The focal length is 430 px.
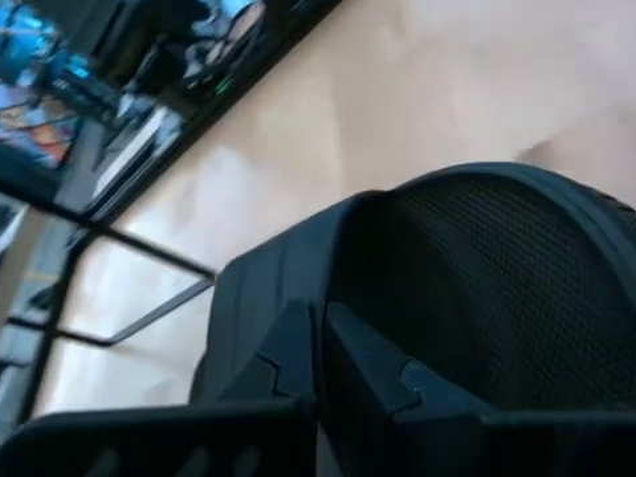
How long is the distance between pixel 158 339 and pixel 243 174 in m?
0.17

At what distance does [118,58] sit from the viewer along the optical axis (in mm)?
418

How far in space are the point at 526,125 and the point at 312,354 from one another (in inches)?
6.62

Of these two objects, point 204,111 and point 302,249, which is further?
point 204,111

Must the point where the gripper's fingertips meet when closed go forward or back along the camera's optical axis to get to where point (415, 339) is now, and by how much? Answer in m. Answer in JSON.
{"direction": "forward", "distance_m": 0.022}

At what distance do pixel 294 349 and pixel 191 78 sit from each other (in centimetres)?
44.9

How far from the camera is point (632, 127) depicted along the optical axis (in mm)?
166

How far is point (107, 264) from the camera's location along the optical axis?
0.55 meters

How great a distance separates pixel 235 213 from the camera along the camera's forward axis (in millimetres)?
359

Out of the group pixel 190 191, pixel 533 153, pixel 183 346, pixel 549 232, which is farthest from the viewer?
pixel 190 191

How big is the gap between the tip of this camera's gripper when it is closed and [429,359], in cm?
4.0

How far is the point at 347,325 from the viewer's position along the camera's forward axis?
0.09 metres

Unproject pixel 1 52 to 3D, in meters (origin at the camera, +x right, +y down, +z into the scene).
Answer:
(-2.835, -1.674, 3.605)

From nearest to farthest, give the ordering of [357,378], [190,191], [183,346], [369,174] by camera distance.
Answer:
[357,378] < [369,174] < [183,346] < [190,191]

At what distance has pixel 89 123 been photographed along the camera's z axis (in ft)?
13.26

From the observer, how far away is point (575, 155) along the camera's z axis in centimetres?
17.7

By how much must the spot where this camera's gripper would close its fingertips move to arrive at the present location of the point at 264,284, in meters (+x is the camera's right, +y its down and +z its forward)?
(-0.018, -0.006, 0.025)

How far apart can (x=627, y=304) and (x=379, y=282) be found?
6.2 centimetres

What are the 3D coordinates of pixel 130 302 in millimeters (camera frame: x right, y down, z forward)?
(-203, 69, 446)

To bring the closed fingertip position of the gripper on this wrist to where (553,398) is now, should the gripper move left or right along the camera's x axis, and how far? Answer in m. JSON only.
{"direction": "right", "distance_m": 0.057}

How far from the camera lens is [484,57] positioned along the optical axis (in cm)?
23.1

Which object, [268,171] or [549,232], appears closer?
[549,232]

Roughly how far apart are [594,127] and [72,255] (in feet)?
2.32

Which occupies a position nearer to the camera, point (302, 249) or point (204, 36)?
point (302, 249)

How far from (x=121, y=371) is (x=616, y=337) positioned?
1.327 ft

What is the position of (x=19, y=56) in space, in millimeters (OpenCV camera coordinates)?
(-2713, -1659, 3664)

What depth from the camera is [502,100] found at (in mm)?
212
